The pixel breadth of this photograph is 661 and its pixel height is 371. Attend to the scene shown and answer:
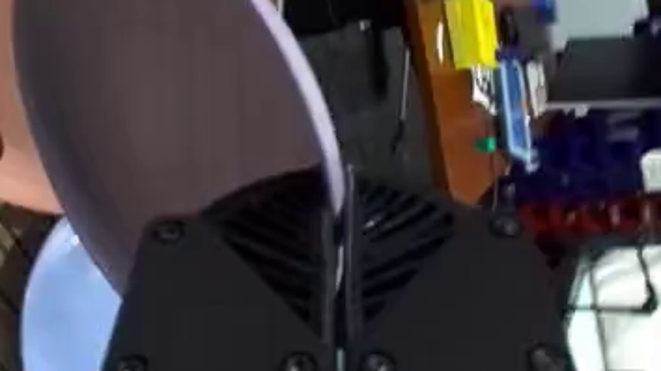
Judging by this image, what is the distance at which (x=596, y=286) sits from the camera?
2233mm

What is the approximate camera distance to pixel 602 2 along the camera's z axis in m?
3.95

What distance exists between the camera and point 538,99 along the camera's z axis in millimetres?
2196

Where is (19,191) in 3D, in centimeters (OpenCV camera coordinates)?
(-17.9, 0.3, 39.5)

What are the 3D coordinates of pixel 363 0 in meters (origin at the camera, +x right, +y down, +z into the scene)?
(0.075, -0.427, 1.548)

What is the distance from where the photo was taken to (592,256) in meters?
2.38

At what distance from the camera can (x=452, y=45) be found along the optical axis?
5.308 feet

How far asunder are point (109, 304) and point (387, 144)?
280.2 centimetres

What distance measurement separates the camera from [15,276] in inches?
16.97

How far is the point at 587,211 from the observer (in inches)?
120.09

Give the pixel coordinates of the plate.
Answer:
[172,82]

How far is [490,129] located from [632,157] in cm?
143.2

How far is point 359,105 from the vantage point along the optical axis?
117.97 inches
